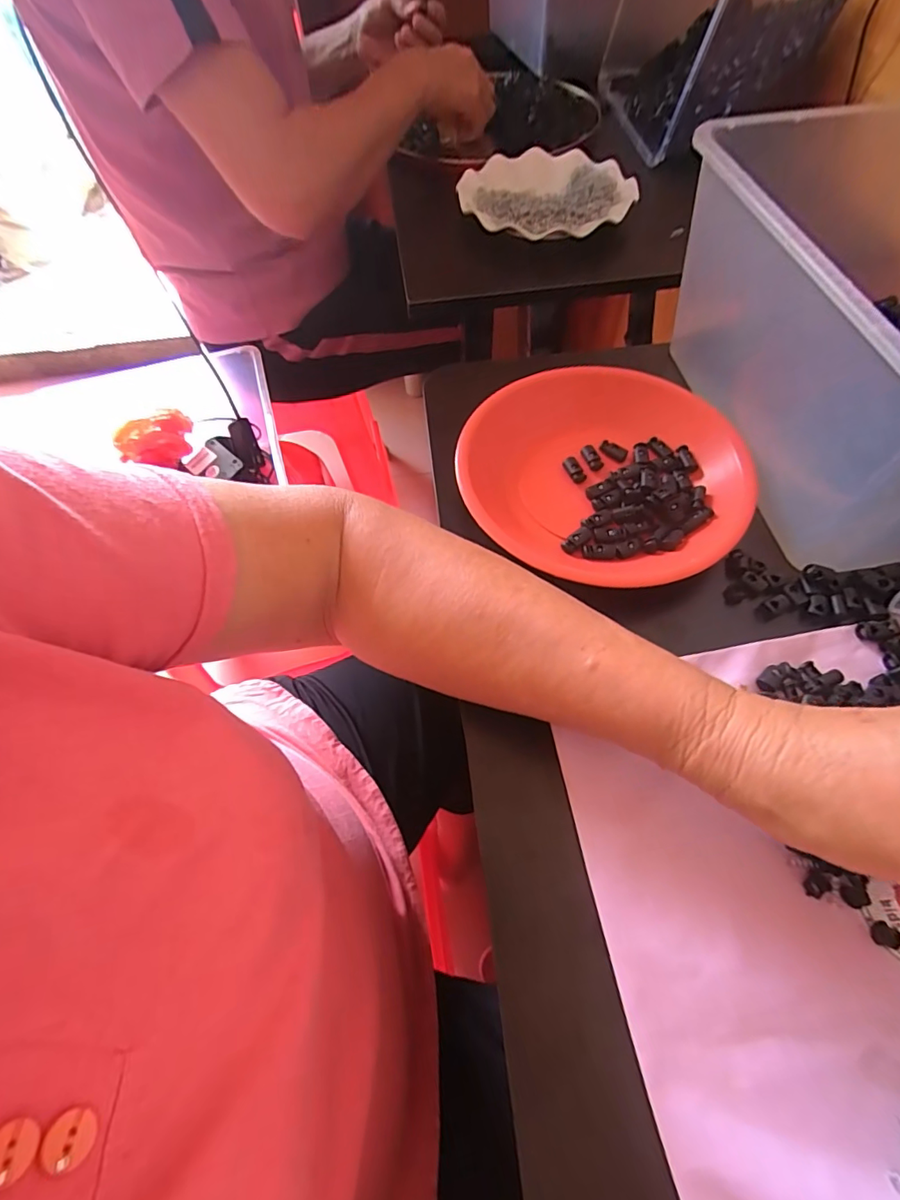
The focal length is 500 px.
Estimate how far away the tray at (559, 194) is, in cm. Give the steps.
Opposite edges: (457, 199), (638, 188)
True size ~ 20.0 cm
Size in pixels = sqrt((638 - 457)**2 + (199 - 188)**2) = 181 px
Distance from the camera = focal length * true size / size in pixels = 500 * 20.0 / 181 = 55.2 cm
